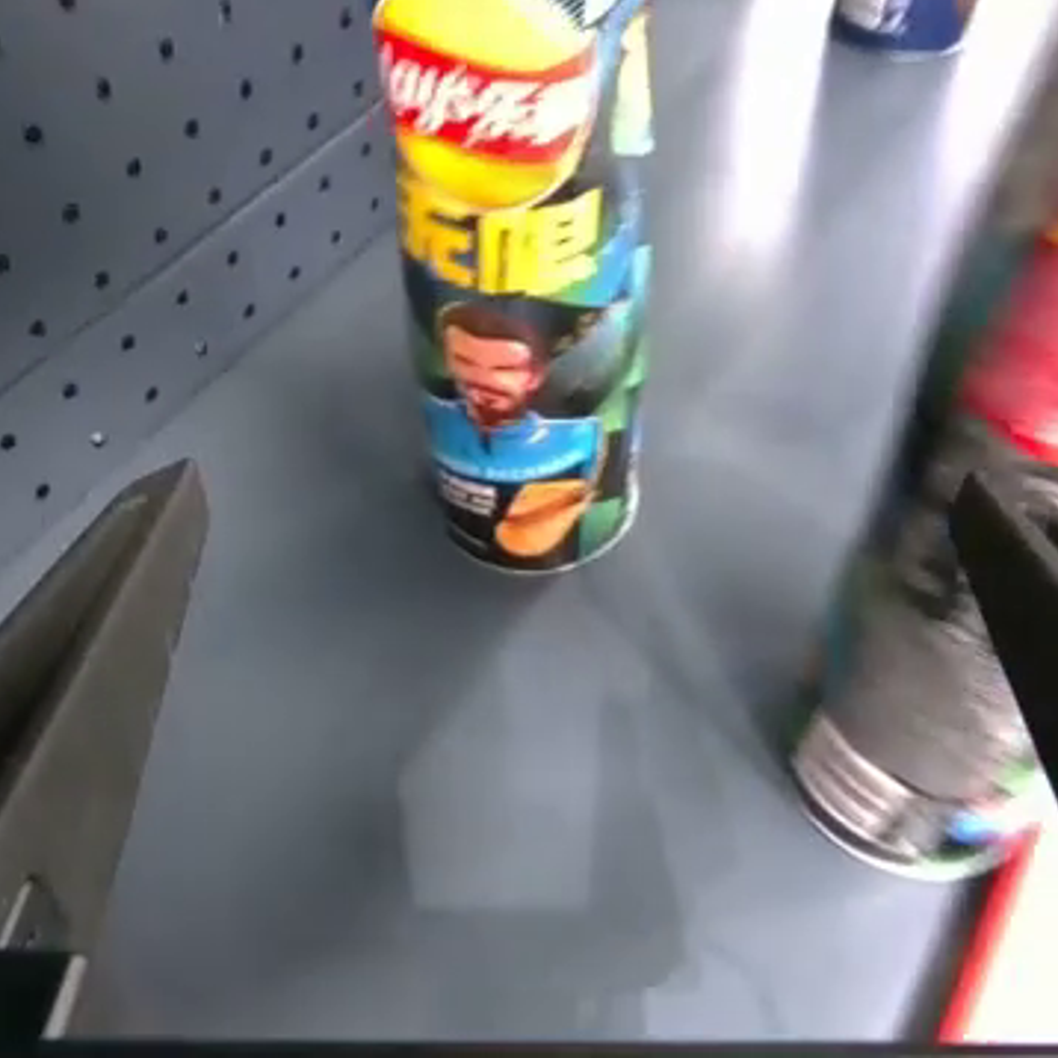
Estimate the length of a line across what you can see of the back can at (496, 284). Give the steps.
Physical size ~ 5.7 cm
Edges: (405, 286), (647, 281)
Size in pixels = sqrt((647 - 405)**2 + (286 - 281)**2) = 242 px
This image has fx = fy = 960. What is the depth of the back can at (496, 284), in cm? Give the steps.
Depth = focal length * physical size / size in pixels = 960 * 5.7 / 242 = 22.6 cm
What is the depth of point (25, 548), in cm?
31.0
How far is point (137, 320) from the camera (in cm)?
31.0
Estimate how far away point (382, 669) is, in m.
0.27
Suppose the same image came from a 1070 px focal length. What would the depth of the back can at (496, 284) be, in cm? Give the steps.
Depth = focal length * physical size / size in pixels = 1070 * 5.7 / 242 = 25.2 cm
